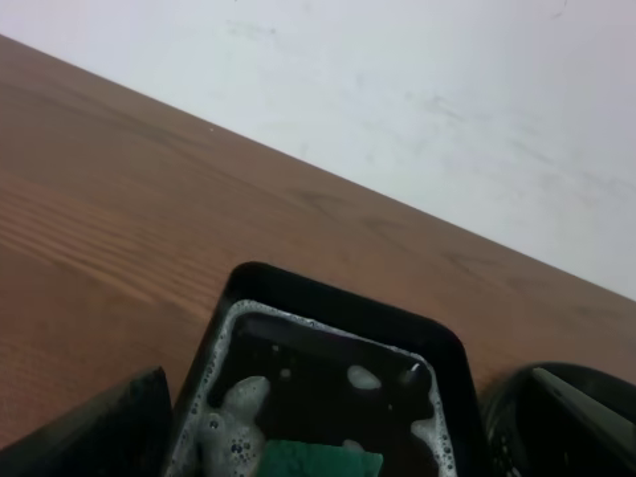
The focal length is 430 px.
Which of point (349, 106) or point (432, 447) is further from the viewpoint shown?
point (349, 106)

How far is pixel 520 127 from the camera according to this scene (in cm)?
53.8

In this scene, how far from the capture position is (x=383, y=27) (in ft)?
1.66

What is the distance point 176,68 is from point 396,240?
0.36 m

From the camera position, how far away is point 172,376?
27.3 centimetres

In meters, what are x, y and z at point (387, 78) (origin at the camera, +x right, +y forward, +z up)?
(0.087, 0.534, 0.200)

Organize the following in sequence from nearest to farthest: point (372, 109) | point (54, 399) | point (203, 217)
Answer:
1. point (54, 399)
2. point (203, 217)
3. point (372, 109)

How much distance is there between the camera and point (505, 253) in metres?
0.60

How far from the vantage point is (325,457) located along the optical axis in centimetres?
22.8

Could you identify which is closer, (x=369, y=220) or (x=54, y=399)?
(x=54, y=399)

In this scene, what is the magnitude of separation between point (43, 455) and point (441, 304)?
42.0 cm

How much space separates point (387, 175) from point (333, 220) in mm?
137

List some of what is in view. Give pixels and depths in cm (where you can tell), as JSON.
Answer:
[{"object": "smaller rectangular black tray", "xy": [342, 318], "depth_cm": 34.4}, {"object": "green sponge", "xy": [314, 460]}]

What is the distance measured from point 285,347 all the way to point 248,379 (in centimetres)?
4.1

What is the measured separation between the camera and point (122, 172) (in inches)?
17.07

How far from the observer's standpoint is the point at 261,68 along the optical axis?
0.55 m

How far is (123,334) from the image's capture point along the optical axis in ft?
0.94

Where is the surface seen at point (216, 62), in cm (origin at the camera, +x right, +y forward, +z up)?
(-12.8, 55.6, 22.4)
